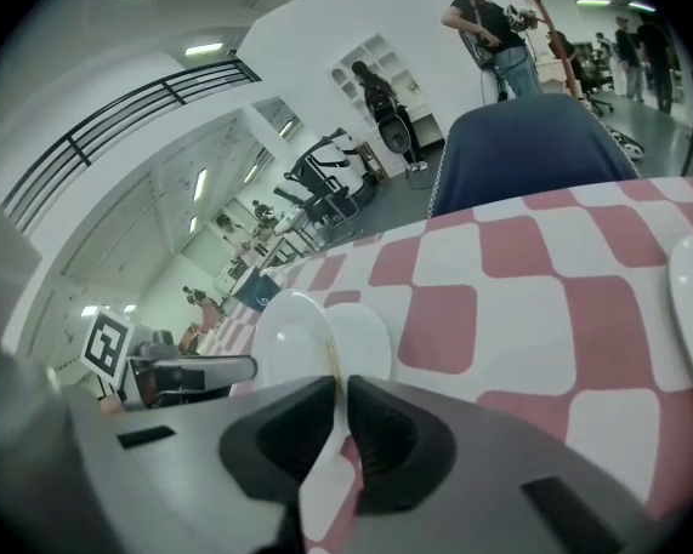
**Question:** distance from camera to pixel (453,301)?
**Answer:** roughly 6.1 in

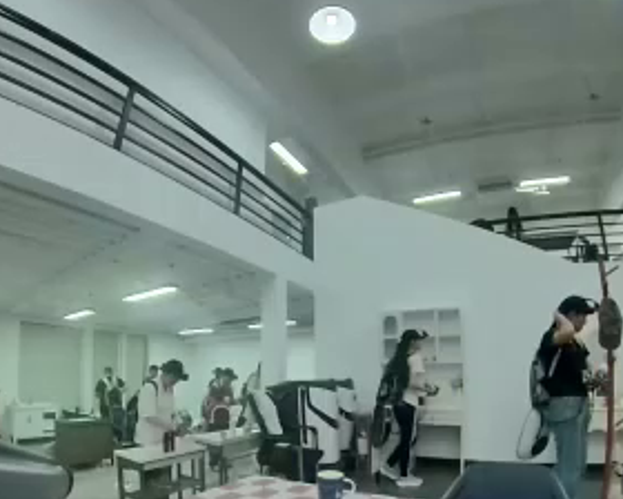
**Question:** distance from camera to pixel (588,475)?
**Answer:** roughly 94.3 in

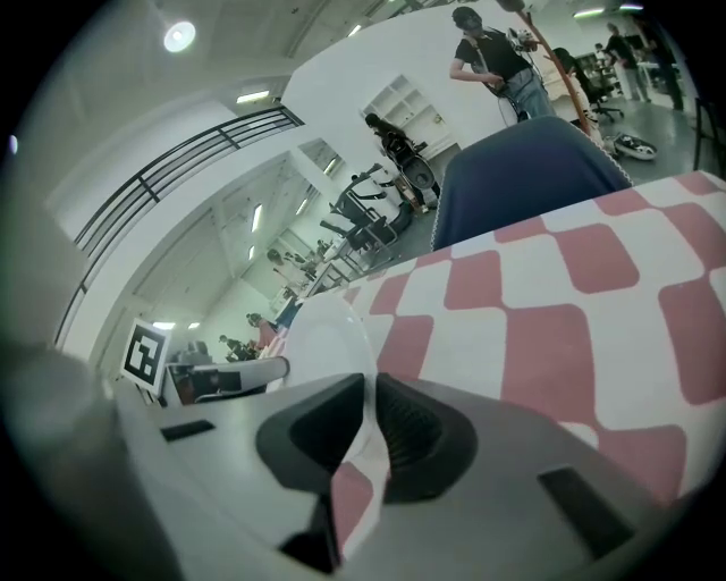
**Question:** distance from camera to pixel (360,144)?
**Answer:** roughly 104.0 in

